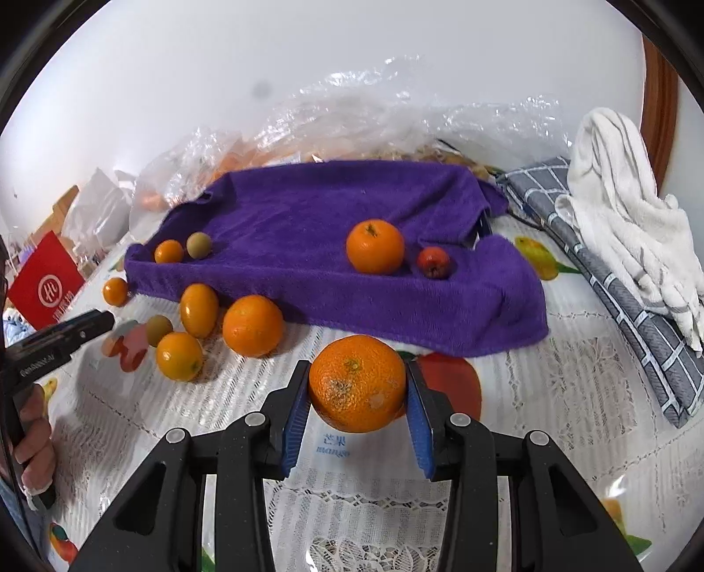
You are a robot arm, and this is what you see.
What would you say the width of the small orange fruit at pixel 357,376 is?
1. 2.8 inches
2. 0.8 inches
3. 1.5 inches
3
